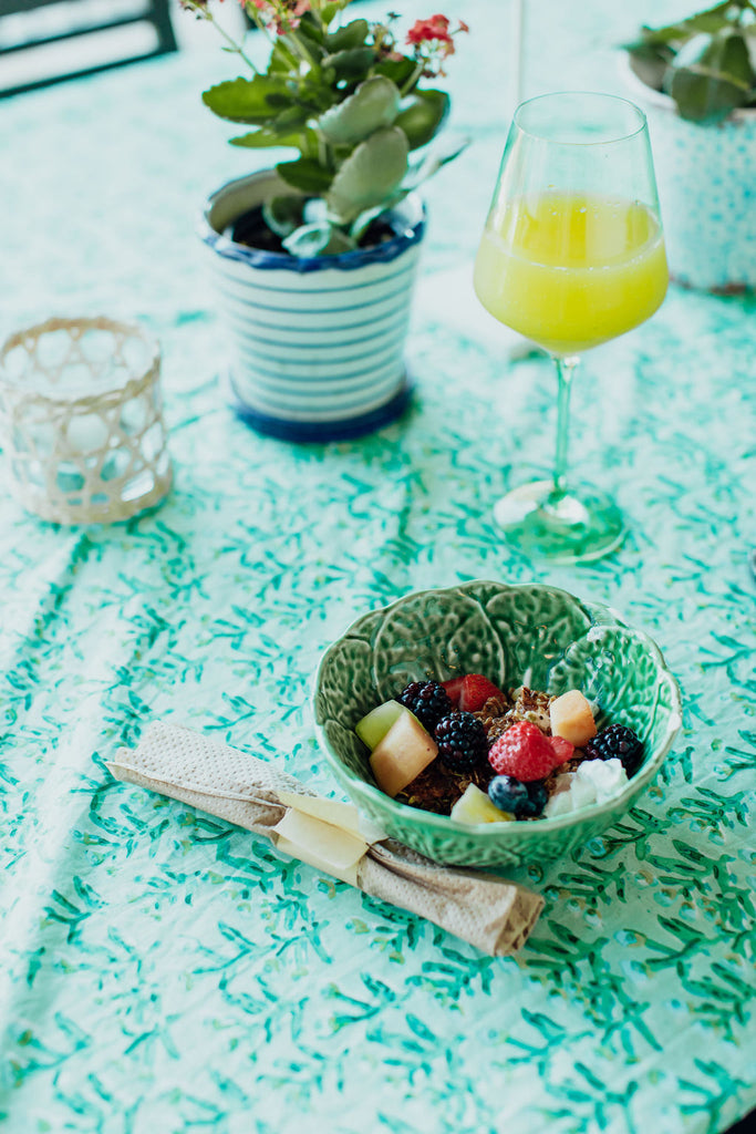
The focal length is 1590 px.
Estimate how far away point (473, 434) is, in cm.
86.6
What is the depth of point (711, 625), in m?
0.72
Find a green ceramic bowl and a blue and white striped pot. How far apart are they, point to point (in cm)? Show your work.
Green ceramic bowl: at (508, 659), depth ~ 66.4 cm
Blue and white striped pot: at (312, 325), depth ~ 81.2 cm
Difference in the image plane ~ 18.5 cm
Depth difference = 81.2 - 66.4 = 14.8 cm
Straight-line distance = sqrt(difference in the image plane**2 + depth difference**2) = sqrt(18.5**2 + 14.8**2) = 23.7 cm
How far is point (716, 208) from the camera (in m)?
0.93
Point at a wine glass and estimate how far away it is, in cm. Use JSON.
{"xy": [570, 279], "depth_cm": 69.8}
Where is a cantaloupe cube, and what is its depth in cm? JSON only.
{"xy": [403, 754], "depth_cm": 60.2}
